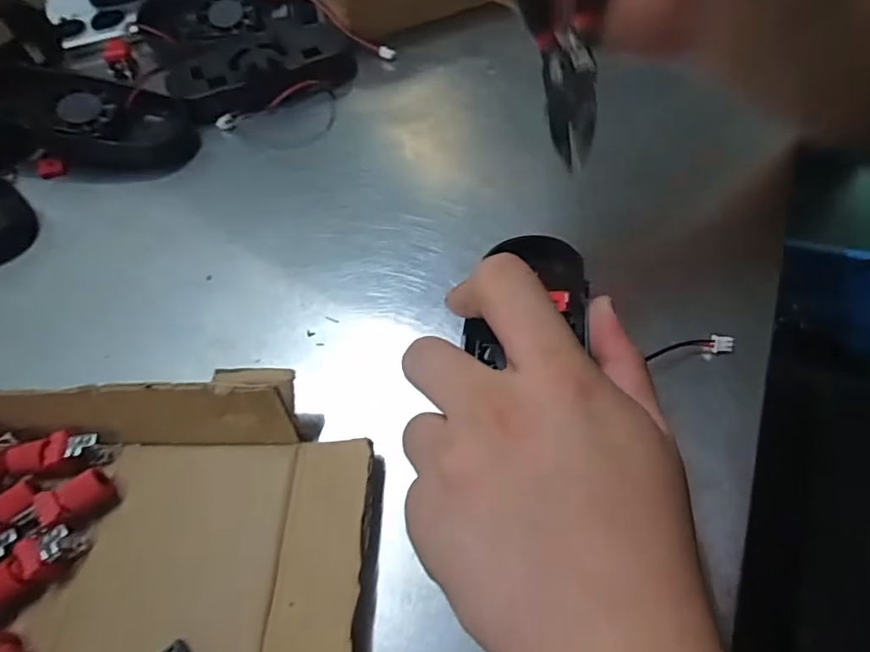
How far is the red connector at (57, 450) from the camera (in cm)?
22.4
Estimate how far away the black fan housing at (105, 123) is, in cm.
31.9
